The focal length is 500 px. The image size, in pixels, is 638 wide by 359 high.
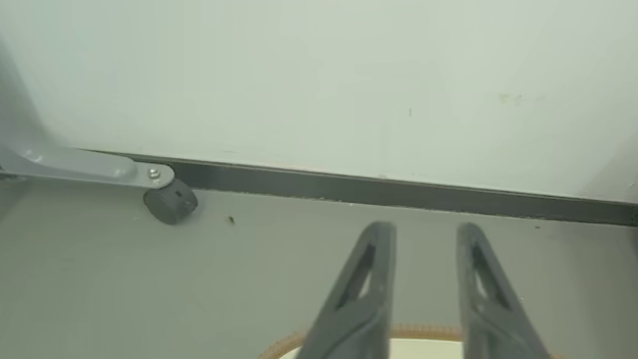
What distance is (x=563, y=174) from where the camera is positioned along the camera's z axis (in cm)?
71.1

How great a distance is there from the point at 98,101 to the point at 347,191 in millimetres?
350

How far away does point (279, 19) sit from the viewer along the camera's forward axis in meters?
0.617

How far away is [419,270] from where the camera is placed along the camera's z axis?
0.680 meters

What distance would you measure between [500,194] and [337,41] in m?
0.341

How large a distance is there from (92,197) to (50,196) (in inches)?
2.09

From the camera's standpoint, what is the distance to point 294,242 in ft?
2.356

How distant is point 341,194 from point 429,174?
138 millimetres

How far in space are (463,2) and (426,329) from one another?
0.375m

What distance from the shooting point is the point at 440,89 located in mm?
648

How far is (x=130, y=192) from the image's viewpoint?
30.74 inches

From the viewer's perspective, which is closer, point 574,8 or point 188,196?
point 574,8

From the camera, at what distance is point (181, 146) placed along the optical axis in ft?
2.472

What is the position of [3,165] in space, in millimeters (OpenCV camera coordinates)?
(-400, -15, 721)

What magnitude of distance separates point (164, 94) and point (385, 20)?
0.303 meters

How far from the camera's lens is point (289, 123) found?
710 mm

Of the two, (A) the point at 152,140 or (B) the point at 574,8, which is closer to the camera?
(B) the point at 574,8

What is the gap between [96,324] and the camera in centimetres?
61.0

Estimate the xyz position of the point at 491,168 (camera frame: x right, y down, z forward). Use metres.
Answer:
(0.258, -0.017, 0.720)

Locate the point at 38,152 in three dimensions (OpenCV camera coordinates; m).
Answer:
(-0.353, -0.032, 0.711)
